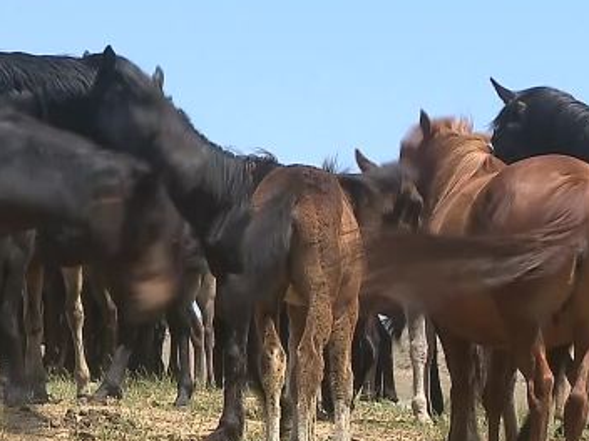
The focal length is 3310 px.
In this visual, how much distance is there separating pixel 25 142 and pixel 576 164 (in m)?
3.90

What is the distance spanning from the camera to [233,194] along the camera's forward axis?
20.4m

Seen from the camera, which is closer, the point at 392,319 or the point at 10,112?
the point at 10,112

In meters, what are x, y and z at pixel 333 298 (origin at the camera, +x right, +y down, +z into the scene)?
(0.22, 0.43, 18.27)

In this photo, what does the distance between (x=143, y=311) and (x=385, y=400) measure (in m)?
14.4

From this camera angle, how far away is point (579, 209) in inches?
688

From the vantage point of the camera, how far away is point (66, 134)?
819 inches

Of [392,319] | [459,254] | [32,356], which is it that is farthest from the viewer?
[392,319]

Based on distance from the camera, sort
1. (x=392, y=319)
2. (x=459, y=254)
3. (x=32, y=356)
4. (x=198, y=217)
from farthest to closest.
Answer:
(x=392, y=319) → (x=32, y=356) → (x=198, y=217) → (x=459, y=254)

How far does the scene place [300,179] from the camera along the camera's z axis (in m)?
18.7

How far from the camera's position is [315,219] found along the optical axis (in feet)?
59.8

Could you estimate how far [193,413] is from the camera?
1027 inches

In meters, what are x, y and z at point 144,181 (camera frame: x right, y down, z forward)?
(-0.95, -0.25, 20.98)

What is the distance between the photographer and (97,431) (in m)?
23.0

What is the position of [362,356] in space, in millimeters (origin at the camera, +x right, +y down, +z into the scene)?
(764, 1537, 37287)

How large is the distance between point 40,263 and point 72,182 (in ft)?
20.0

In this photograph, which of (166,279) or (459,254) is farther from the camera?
(166,279)

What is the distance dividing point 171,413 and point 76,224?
17.2 feet

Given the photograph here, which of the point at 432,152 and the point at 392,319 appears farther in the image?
the point at 392,319

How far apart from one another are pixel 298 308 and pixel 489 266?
1712 mm

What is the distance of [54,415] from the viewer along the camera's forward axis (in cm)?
2497

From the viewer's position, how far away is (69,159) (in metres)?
20.6

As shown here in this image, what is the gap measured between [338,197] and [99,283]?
12976 millimetres
